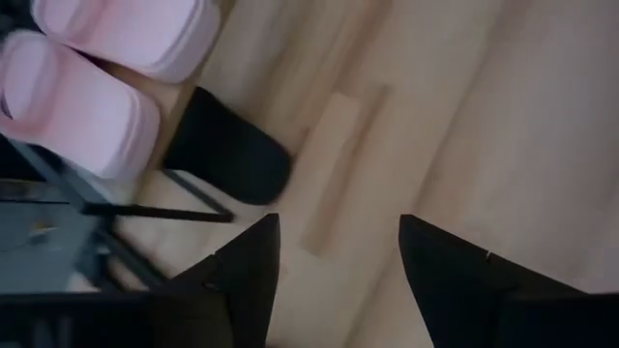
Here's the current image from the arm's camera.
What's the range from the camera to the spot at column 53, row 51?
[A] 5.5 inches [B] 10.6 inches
B
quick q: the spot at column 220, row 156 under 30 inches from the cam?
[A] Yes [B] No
A
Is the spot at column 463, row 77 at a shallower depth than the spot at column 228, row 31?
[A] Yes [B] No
A
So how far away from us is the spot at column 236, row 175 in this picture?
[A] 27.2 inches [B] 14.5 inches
B
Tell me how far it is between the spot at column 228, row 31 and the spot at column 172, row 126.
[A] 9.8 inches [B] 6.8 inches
A
